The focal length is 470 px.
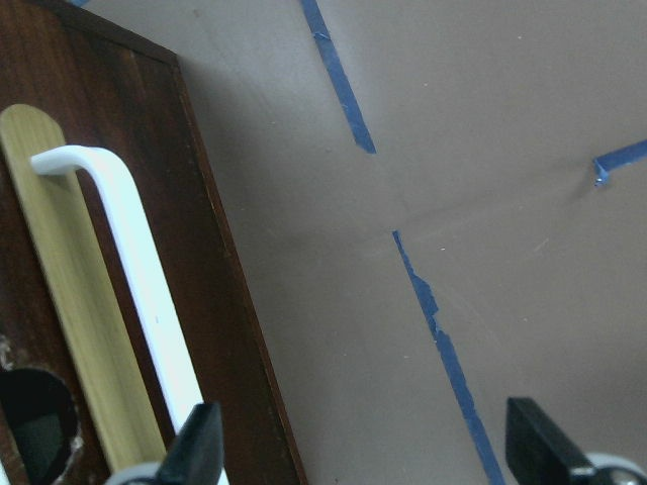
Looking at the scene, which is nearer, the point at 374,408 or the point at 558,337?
the point at 558,337

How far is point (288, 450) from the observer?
337 millimetres

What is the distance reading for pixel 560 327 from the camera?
29.1cm

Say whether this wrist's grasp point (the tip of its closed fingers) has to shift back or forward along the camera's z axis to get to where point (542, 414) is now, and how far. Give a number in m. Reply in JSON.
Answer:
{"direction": "back", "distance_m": 0.029}

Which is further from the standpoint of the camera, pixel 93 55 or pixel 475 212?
pixel 475 212

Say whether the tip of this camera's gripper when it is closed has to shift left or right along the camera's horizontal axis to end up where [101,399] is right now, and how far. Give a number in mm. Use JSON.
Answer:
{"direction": "left", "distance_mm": 96}

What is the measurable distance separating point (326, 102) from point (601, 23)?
0.163 m

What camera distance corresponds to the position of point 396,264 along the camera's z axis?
0.309m

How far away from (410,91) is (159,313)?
7.96 inches

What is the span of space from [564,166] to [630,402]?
5.98 inches

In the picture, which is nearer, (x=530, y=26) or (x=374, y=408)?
(x=530, y=26)

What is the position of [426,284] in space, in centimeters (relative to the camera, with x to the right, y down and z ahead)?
(6.5, 2.6, 30.6)

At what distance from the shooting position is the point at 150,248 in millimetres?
179

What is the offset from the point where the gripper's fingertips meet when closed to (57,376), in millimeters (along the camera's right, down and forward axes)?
(-106, -11, 4)

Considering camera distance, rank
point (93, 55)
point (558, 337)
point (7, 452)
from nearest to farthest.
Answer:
point (7, 452), point (93, 55), point (558, 337)

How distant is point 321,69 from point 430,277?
0.151 meters

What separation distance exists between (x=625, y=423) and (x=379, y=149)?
0.230m

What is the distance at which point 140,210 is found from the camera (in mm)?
179

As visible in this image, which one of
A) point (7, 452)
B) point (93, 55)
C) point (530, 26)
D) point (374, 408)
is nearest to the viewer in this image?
point (7, 452)

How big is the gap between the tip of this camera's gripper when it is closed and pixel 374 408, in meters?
0.179

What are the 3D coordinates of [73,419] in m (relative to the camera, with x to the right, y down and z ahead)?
(-0.089, 0.062, 0.166)

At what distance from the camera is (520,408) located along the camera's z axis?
0.136 meters

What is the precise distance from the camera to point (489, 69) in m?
0.278

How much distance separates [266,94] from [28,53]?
144 millimetres

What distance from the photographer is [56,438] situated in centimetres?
15.8

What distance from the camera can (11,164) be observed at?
0.168 m

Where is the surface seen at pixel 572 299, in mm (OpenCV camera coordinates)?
(151, 34, 287)
